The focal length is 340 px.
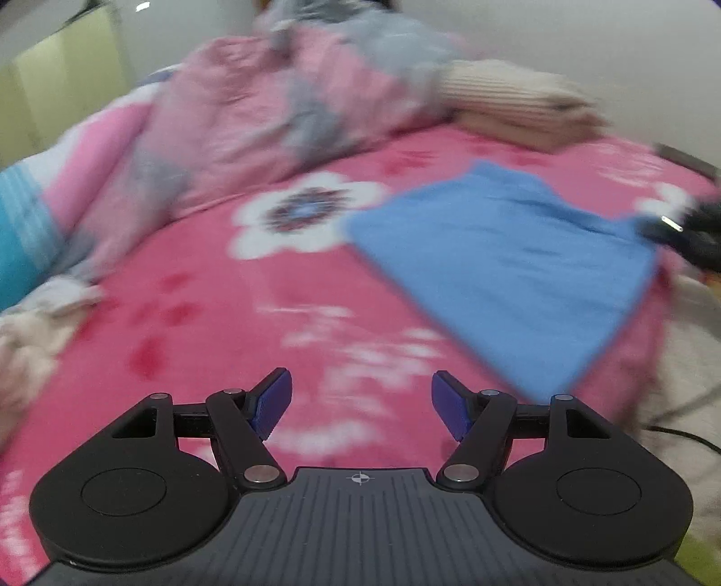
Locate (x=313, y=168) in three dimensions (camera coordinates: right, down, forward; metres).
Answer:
(-0.095, -0.245, 0.609)

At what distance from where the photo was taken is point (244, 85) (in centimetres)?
63.7

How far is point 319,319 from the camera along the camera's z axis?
0.966 feet

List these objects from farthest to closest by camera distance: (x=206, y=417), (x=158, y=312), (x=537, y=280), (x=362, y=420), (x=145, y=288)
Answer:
(x=145, y=288) > (x=158, y=312) > (x=537, y=280) > (x=362, y=420) > (x=206, y=417)

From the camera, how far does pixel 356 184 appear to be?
52.0 centimetres

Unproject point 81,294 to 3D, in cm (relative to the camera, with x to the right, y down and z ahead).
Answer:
(-46.6, -0.6, 41.7)

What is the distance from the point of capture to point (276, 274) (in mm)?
373

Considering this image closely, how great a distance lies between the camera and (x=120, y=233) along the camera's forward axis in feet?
1.697

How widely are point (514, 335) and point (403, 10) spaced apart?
2.141 m

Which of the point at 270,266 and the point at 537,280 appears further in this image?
the point at 270,266

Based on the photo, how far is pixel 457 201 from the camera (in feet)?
1.210

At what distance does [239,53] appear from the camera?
612mm

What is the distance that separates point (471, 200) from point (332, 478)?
362 mm

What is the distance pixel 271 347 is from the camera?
28.3cm

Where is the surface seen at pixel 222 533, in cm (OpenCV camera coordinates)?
(-2.3, 3.8, 4.2)

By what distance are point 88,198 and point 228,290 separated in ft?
1.507

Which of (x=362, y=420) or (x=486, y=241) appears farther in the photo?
(x=486, y=241)

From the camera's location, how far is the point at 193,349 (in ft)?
1.003

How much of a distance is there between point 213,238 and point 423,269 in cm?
35.7

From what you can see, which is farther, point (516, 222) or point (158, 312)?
point (158, 312)

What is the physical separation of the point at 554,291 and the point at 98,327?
56.3 cm

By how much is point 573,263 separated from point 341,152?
49.0 cm

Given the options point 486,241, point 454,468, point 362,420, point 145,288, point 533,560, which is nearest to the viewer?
point 533,560
